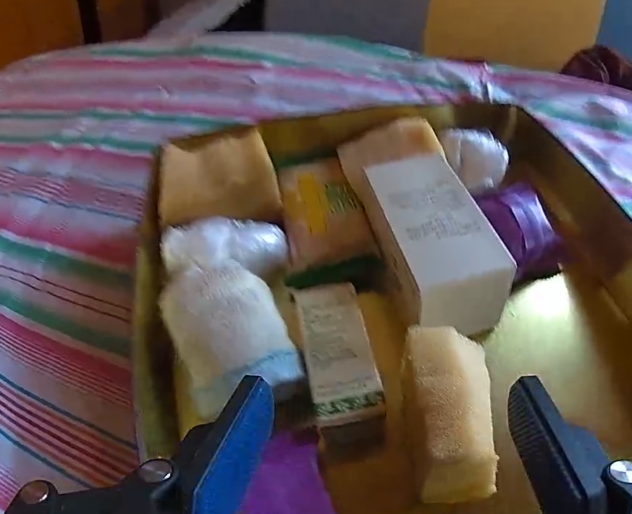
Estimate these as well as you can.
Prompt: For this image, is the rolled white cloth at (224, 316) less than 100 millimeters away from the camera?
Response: No

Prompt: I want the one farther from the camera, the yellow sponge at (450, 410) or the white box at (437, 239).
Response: The white box

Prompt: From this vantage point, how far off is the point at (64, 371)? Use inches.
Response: 9.1 inches

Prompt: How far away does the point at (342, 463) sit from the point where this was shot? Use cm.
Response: 19.6 centimeters

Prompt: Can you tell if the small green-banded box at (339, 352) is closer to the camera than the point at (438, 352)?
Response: No

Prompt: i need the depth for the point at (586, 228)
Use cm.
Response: 26.6 centimeters

